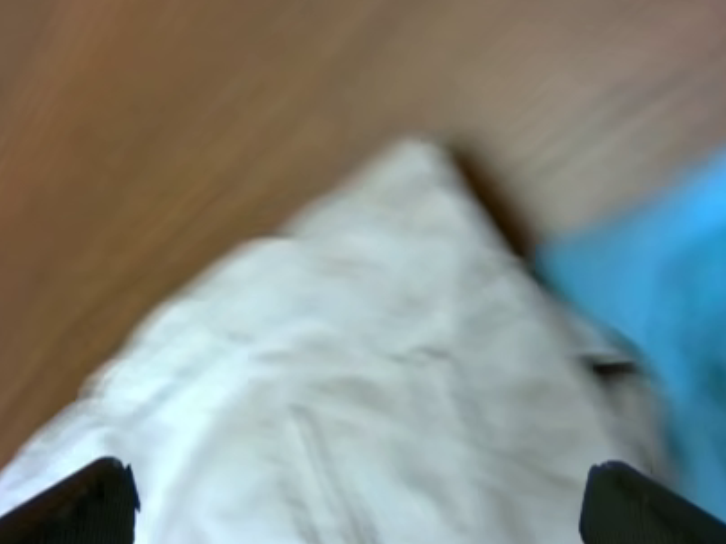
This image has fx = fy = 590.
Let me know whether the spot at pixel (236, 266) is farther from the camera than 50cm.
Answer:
Nope.
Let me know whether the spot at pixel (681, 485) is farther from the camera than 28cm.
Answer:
Nope.
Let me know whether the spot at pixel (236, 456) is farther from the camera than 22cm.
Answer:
Yep.
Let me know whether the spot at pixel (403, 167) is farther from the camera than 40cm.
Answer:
Nope.
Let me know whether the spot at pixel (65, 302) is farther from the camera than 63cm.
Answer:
Nope.
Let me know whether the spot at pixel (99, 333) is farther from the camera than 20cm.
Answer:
Yep.
